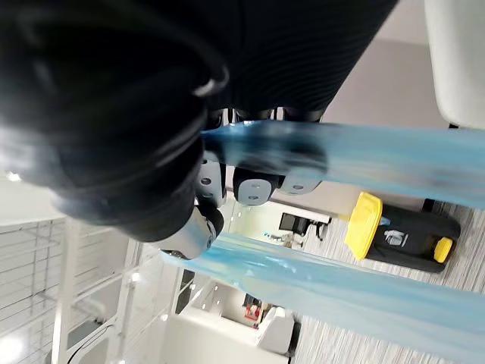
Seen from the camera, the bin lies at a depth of 1.119 m.
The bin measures 0.270 m across.
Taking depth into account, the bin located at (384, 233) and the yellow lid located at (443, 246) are 0.259 m apart.
